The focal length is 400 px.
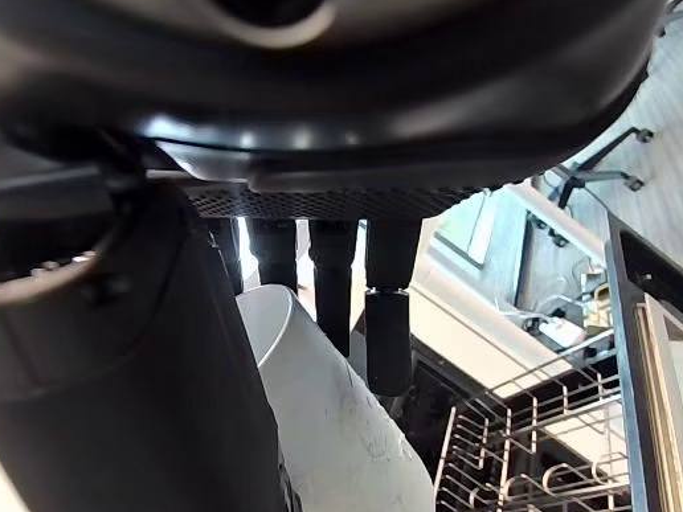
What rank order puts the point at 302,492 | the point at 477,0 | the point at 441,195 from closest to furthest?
the point at 477,0 → the point at 441,195 → the point at 302,492

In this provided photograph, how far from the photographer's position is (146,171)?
56 millimetres

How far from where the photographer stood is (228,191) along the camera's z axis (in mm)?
88

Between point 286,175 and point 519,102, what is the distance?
32mm

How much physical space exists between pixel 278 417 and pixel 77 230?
7.5 centimetres

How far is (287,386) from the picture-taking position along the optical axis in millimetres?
111

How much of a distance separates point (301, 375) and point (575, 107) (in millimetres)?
91

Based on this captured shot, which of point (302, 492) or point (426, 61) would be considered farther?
point (302, 492)

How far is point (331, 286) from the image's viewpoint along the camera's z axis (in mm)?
158

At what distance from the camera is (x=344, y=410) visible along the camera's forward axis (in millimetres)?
125

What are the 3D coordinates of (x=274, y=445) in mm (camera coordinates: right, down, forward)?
(-14, 40, 82)

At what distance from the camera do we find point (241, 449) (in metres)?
0.068

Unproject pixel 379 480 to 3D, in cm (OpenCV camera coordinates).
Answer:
(1.2, 7.5, 13.3)

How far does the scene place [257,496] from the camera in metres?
0.072

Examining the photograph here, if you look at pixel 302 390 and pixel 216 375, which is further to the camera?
pixel 302 390

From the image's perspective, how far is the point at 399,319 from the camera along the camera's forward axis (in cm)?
15.3

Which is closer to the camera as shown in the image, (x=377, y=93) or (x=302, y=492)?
(x=377, y=93)

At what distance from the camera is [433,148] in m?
0.056

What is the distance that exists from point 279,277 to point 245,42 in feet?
0.389

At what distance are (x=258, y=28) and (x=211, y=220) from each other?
0.301 ft

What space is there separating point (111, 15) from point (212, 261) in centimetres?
3.6

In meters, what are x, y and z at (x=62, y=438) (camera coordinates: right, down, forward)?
(-0.035, 0.023, 0.048)

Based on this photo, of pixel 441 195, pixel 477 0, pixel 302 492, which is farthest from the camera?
pixel 302 492
